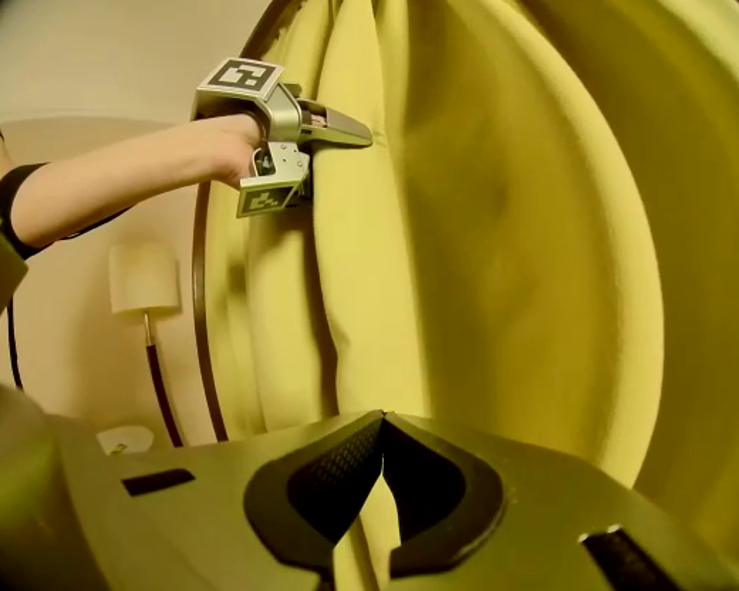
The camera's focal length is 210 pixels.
Please tell me the depth of pixel (364, 129) as seen from the camera. [metres]
Its depth is about 0.220 m.
Please determine whether pixel (182, 290) is closer to the camera than pixel (213, 132).
No
Between pixel (188, 327) and pixel (282, 193), which is at greater depth?
It would be pixel (188, 327).
Range to pixel (265, 156), in metres?
About 0.163 m.
Depth to pixel (316, 120), please. [metres]
It's roughly 0.179 m from the lens.
Estimate the true distance between pixel (316, 120) and pixel (213, 132). [metres]
0.098 m or so.
